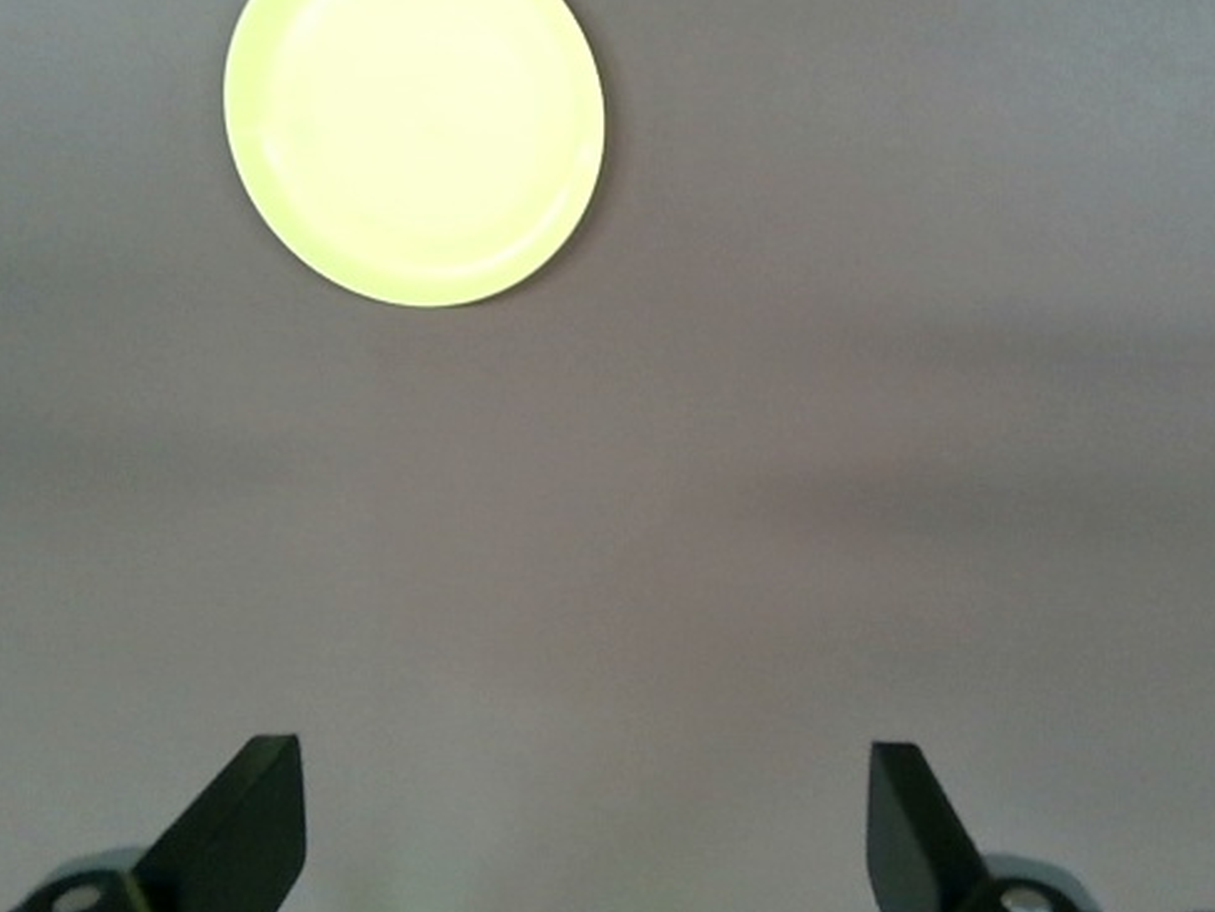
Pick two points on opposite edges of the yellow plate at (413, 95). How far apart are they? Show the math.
Real size ≈ 18.7 cm
Edges: (224, 110), (602, 110)
Size in the image = 602 - 224 = 378 px
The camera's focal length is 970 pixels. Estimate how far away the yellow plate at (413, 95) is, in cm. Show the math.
Depth = focal length × real size / size in the image = 970 × 18.7 / 378 = 48.0 cm
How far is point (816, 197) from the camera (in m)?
0.510
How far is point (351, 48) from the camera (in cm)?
47.3
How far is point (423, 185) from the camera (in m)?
0.496
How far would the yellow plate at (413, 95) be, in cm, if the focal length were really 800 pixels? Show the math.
Depth = focal length × real size / size in the image = 800 × 18.7 / 378 = 39.6 cm
